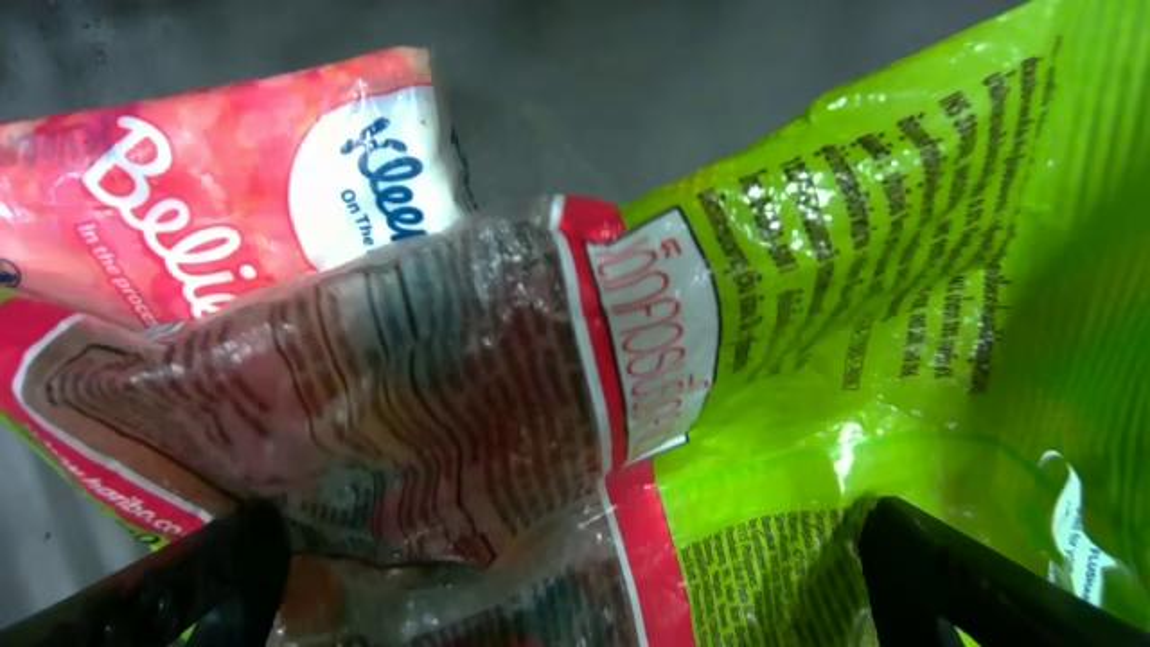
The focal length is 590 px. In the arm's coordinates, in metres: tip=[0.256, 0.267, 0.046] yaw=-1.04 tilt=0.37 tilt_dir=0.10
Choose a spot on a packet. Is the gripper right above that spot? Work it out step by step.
Packet: at (193, 196)
Where the gripper would land: (569, 526)
Gap right in the image: about -0.059 m
Gap up in the image: about 0.053 m
Image right, in the arm's axes = (cos(yaw), sin(yaw)) = (cos(-1.04), sin(-1.04)) = (0.506, -0.862)
Image up, in the arm's axes = (-sin(yaw), cos(yaw)) = (0.862, 0.506)
Move = gap right * image right + gap up * image up = -0.059 * (0.506, -0.862) + 0.053 * (0.862, 0.506) = (0.016, 0.078) m
Goal = tip + move = (0.256, 0.267) + (0.016, 0.078) = (0.272, 0.345) m
Distance to move = sqrt(0.016^2 + 0.078^2) = 0.080 m
Lined up (within 0.02 m)? 0.080 >= 0.02, so no
